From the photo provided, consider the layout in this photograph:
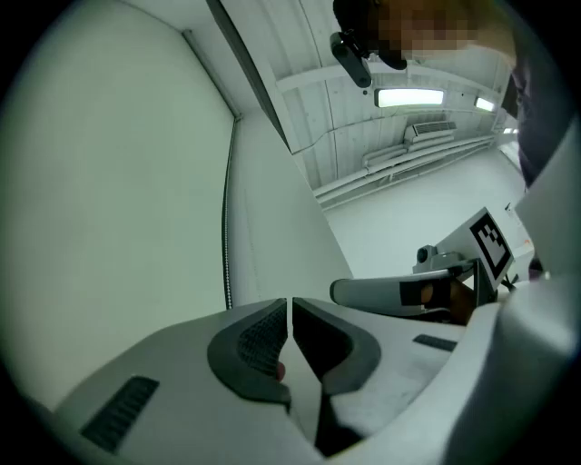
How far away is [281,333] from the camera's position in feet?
0.307

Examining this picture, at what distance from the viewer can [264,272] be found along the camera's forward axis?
0.252m

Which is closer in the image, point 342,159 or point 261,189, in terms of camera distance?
point 261,189

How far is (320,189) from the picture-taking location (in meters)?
1.723

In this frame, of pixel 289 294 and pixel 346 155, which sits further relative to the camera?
pixel 346 155

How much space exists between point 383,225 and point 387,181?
0.739 m

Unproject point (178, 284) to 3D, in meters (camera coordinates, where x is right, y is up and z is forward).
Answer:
(-0.189, -0.089, 0.187)

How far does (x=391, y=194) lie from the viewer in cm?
177.0

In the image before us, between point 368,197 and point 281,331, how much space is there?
2231mm

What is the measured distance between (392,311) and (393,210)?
218.1 cm

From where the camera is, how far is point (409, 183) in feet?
5.603

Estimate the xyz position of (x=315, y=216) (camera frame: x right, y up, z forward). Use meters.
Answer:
(0.050, 0.031, 0.263)

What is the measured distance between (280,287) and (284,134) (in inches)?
57.73

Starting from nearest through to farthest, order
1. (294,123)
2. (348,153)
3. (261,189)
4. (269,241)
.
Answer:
(269,241) → (261,189) → (294,123) → (348,153)

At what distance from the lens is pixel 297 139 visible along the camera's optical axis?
139.4cm

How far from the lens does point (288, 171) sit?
14.01 inches

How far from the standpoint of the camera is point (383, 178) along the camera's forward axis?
5.695ft
